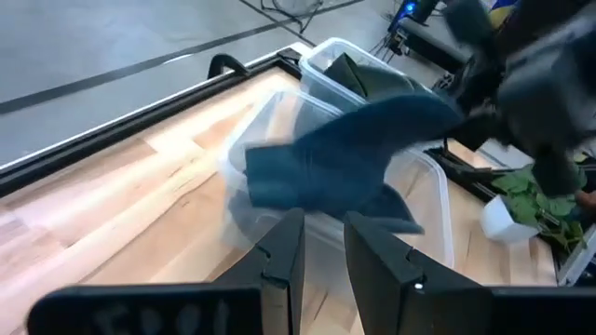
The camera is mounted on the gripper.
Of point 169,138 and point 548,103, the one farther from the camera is point 169,138.
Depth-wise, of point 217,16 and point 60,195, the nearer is point 60,195.
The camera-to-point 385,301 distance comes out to 69 millimeters.
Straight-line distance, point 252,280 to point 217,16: 3177 millimeters.
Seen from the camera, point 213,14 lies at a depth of 2784 millimeters.
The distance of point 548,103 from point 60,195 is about 479 millimeters.
